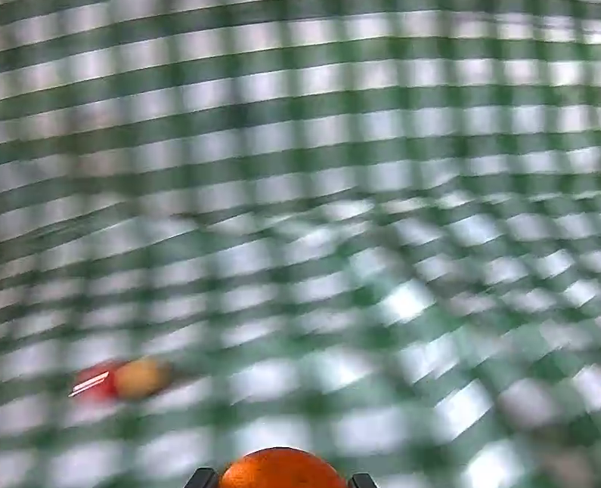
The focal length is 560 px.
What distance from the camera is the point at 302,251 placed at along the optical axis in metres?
0.519

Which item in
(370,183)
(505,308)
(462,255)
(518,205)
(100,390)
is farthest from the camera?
(370,183)

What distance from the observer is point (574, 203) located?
0.572 meters

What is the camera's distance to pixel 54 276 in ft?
1.717

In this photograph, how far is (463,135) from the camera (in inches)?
24.03

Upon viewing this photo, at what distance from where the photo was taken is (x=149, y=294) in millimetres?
483

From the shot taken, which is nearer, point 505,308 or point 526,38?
point 505,308

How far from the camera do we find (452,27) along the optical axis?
0.596 metres

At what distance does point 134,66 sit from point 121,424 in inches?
15.59

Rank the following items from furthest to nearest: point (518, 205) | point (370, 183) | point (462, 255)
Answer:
point (370, 183)
point (518, 205)
point (462, 255)

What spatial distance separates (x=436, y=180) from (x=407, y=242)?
135 mm

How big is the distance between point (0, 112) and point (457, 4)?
1.704 ft

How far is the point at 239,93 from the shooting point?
59.4cm

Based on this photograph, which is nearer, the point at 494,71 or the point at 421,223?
the point at 421,223

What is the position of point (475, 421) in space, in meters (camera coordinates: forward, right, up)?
(0.314, 0.105, -0.103)

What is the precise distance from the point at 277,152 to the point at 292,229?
107 mm

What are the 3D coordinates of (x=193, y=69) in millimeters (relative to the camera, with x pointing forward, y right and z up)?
(585, -112, 192)

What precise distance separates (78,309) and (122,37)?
30.1cm

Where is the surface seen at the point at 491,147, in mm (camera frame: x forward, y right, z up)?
(612, 214, 115)

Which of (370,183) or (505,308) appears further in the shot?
(370,183)

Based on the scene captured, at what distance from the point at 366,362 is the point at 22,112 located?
18.02 inches

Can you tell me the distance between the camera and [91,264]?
20.98 inches

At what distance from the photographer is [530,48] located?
60.5 centimetres
